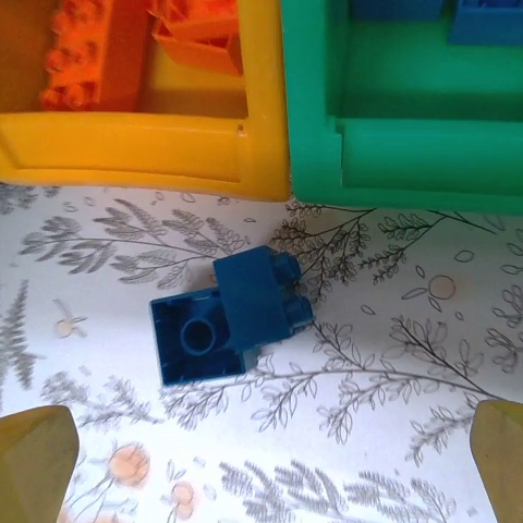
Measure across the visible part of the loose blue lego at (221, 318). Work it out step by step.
Physical size ≈ 5.5 cm
Endpoints: (156, 337), (301, 295)
Apparent size = √((301 − 156)² + (337 − 295)²) = 151 px
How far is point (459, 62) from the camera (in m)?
0.156
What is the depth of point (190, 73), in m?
0.180
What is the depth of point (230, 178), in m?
0.140
